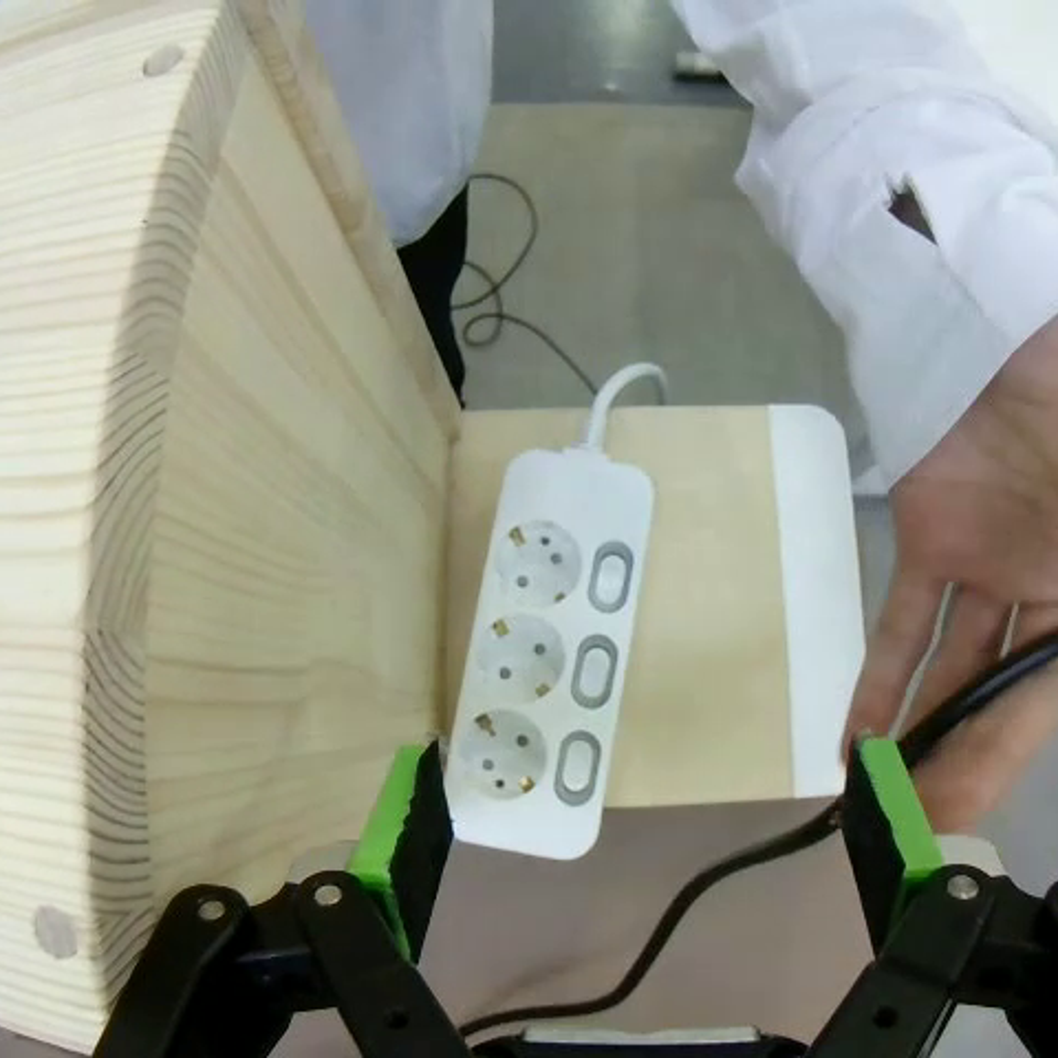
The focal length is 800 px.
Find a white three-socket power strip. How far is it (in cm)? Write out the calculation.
Position in the image: (547, 655)
Edge pixels: (513, 849), (585, 448)
Apparent size = sqrt((585 - 513)**2 + (849 - 448)**2) = 407 px
Real size ~ 17.8 cm
Depth = focal length * real size / apparent size = 800 * 17.8 / 407 = 35.0 cm
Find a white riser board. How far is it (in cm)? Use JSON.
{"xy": [812, 596], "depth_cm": 38.2}
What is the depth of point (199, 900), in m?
0.090
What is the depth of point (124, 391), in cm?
9.5
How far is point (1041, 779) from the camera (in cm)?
129.8
